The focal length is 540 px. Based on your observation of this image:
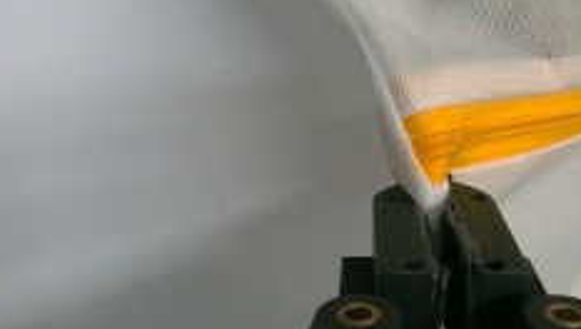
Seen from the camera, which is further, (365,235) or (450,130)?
(365,235)

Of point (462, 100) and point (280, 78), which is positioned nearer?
point (462, 100)

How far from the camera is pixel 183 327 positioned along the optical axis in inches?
4.91

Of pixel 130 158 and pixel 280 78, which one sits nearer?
pixel 130 158

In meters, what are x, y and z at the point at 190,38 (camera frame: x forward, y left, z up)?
(0.164, 0.028, 0.036)

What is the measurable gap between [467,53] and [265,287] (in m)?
0.081

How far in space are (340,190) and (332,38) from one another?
58 mm

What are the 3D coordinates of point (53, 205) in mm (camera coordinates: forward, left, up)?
(128, 51, -9)

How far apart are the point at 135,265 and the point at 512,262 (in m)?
0.085

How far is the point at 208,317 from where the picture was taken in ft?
0.419

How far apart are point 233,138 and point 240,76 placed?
0.071ft

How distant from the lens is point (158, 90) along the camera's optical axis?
152 millimetres

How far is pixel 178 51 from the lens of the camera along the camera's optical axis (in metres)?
0.160

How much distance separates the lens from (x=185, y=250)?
13.4 cm

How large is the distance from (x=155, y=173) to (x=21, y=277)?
3.7 cm

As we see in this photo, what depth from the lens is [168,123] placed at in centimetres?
14.8

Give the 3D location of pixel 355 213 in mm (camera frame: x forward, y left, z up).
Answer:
(155, -19, -14)

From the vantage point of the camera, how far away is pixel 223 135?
153 millimetres

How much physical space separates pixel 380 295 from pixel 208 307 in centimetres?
6.3

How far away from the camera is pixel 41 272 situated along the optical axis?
12.1 centimetres

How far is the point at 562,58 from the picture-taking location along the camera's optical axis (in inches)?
6.45

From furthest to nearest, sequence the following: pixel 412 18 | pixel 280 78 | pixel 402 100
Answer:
1. pixel 280 78
2. pixel 412 18
3. pixel 402 100

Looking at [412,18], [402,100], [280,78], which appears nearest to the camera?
[402,100]
